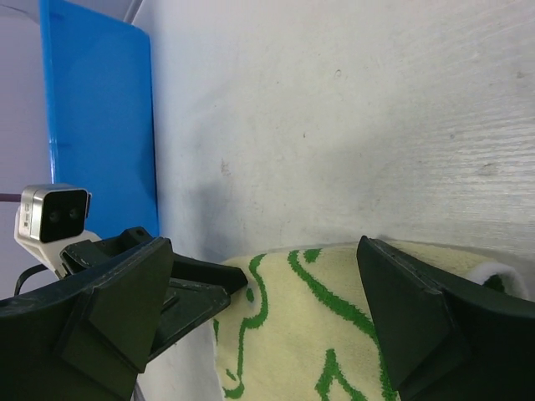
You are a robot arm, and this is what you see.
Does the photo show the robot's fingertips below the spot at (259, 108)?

yes

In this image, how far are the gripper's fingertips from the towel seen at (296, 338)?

approximately 8.6 centimetres

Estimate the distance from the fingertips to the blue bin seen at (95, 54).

approximately 39.2 centimetres

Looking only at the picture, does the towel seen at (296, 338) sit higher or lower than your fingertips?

lower

